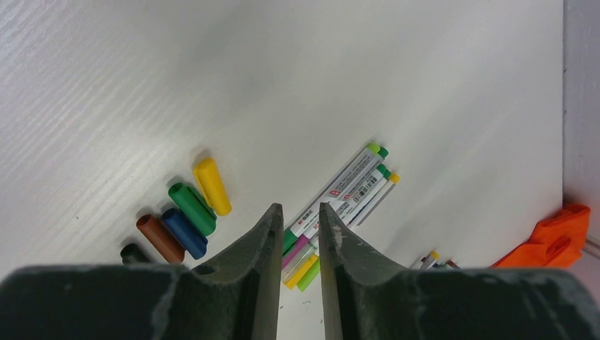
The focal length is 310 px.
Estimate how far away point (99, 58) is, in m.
0.145
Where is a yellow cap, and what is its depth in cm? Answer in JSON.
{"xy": [206, 175], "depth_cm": 18.9}
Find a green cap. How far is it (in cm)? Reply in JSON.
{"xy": [311, 274], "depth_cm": 28.2}
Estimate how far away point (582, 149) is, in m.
0.448
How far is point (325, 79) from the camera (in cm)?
20.9
